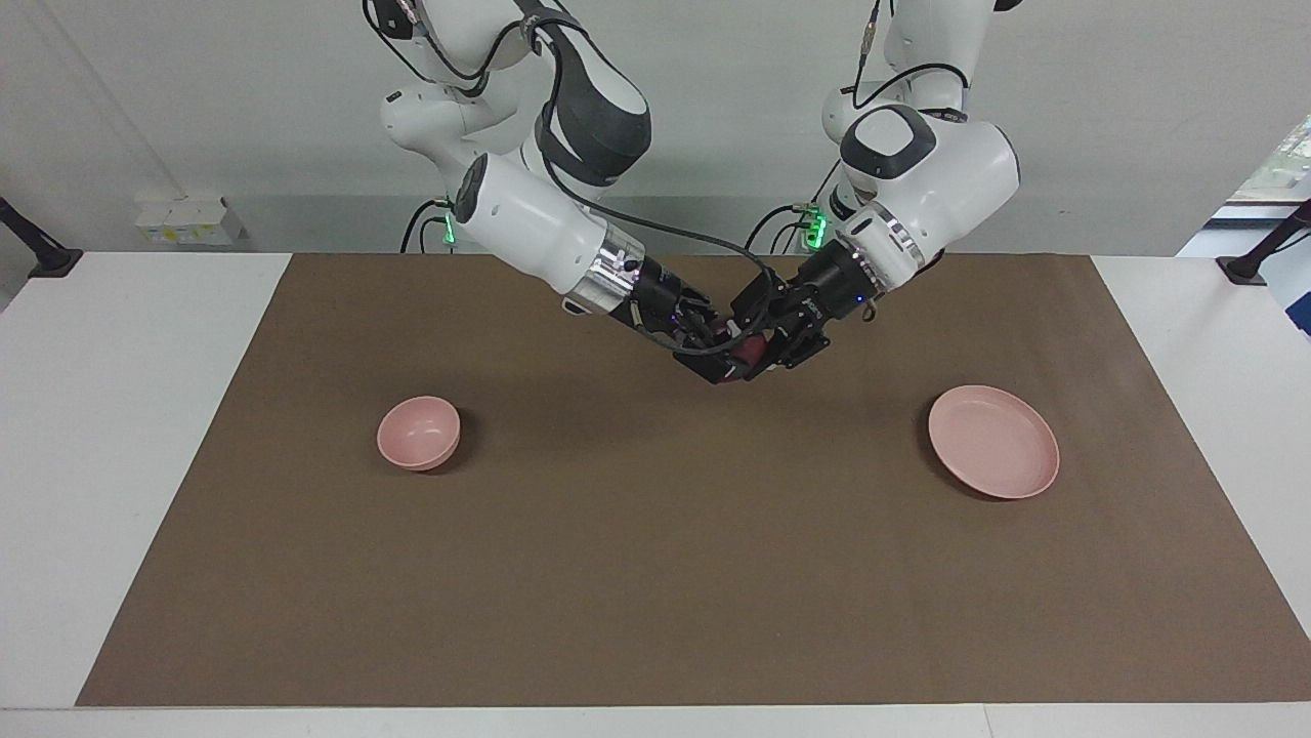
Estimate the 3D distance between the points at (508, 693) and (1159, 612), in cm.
87.3
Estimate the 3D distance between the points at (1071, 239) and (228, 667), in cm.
247.1
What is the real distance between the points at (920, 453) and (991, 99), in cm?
121.2
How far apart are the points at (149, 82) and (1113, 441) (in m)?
2.271
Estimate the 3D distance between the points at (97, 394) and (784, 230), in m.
1.329
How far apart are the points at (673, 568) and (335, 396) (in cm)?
61.9
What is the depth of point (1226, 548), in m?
0.907
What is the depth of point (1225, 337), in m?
1.143
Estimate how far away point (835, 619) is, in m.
0.839
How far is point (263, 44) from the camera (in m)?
1.532
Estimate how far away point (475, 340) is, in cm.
110.8
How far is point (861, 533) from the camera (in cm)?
90.7
